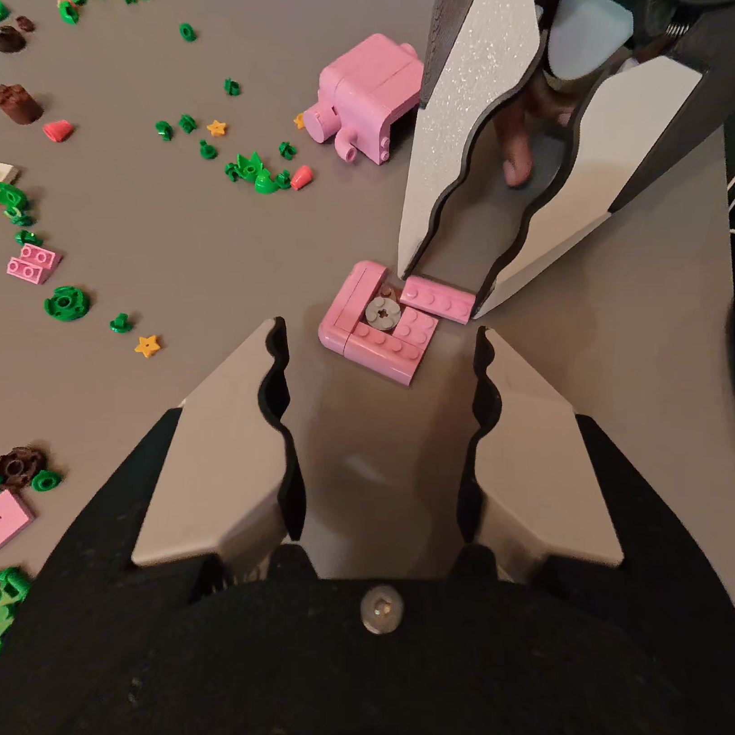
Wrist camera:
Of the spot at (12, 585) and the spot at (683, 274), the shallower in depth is the spot at (12, 585).
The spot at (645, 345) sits 164 mm from the camera.
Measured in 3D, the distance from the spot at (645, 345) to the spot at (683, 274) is 48 mm.
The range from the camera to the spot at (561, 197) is 123 mm.
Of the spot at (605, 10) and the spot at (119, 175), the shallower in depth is the spot at (605, 10).
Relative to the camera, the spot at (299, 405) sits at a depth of 160 mm.
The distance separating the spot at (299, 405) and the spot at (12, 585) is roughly 117 mm.
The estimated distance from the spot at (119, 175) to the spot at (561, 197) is 214 mm.
